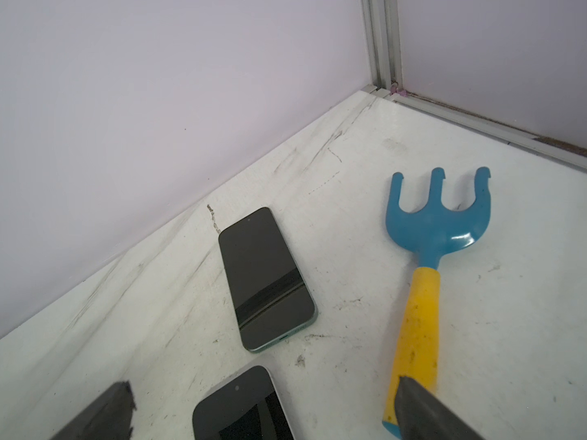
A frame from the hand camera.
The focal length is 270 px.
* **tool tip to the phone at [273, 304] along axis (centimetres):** 13.5
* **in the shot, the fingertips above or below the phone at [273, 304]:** below
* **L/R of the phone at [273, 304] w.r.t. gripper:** right
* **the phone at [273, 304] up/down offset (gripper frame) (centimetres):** 7.2 down
